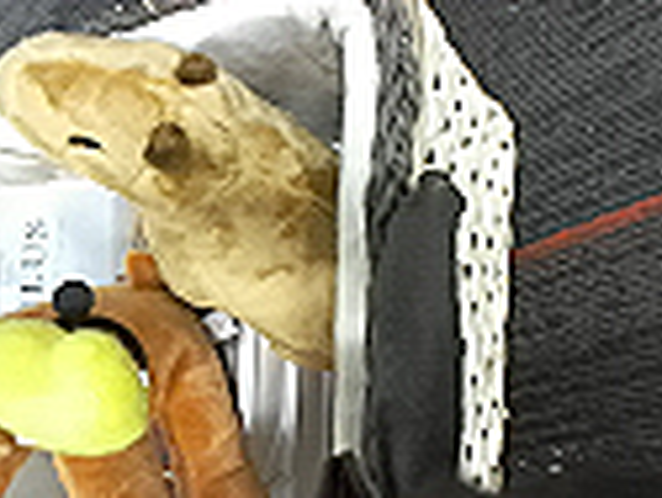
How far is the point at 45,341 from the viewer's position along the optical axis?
12.2cm

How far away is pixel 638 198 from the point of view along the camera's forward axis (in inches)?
9.66

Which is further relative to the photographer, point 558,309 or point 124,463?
point 558,309

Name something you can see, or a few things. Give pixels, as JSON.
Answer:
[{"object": "tan plush animal", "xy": [188, 182]}]

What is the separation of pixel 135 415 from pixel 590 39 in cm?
28.8

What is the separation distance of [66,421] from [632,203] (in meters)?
0.267

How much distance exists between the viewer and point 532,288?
0.265m

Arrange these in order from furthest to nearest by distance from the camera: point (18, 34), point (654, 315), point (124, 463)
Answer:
point (18, 34) → point (654, 315) → point (124, 463)

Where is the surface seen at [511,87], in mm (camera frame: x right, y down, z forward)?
(106, -95, 280)

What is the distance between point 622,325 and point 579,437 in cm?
6.2

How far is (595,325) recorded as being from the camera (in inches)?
9.86

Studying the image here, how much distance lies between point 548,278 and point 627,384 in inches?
2.51

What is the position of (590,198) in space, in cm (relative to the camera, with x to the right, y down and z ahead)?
(13.8, -2.7, 25.5)

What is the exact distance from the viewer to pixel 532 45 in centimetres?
27.6

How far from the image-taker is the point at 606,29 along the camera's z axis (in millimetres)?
258

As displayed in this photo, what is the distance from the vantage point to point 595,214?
25.4 centimetres

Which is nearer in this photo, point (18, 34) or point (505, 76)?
point (505, 76)

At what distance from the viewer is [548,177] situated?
10.48 inches
